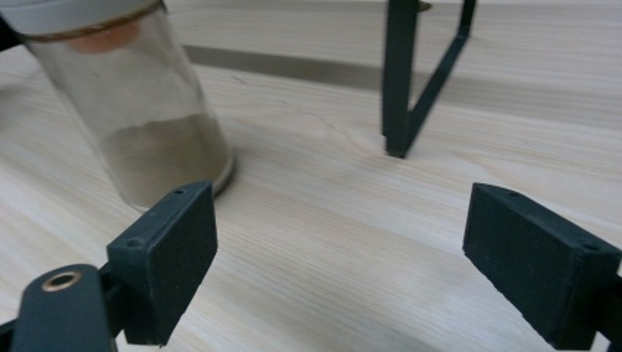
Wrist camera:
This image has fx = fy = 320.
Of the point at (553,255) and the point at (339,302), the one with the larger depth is the point at (339,302).
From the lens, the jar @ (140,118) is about 3.4 inches away.
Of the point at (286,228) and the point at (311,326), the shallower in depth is the point at (311,326).
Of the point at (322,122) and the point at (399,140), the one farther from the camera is the point at (322,122).
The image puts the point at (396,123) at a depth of 4.1 inches.
